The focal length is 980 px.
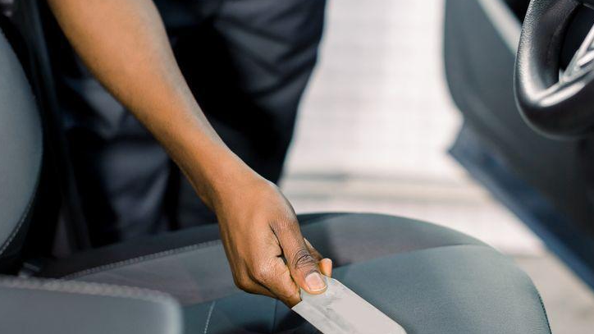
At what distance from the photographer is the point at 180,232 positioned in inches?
36.1

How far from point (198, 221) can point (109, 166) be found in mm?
181

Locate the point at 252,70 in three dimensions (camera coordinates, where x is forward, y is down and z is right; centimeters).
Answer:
(132, -13, -6)

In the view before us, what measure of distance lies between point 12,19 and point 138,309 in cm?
55

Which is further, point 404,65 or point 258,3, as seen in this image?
point 404,65

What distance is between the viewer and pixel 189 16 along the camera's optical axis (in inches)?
48.1

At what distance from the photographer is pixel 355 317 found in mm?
699

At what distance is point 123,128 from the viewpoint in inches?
49.3

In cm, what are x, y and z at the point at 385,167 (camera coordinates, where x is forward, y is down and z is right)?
(187, 0, 17)

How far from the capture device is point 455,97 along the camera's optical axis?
150 cm

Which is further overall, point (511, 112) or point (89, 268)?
point (511, 112)

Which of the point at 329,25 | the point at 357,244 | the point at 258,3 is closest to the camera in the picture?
the point at 357,244

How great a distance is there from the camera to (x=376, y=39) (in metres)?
1.75

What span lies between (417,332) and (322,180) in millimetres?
1202

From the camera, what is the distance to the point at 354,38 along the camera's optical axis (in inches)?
68.9

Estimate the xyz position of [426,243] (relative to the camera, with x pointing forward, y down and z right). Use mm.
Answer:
(865, 68, 115)

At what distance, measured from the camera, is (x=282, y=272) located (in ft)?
2.40

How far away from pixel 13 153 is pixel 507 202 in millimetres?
823

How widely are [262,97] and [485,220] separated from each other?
66 cm

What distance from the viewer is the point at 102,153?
4.17 ft

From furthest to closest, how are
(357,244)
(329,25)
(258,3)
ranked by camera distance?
(329,25) > (258,3) > (357,244)

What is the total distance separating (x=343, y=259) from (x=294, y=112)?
57 cm

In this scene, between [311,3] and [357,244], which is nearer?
[357,244]
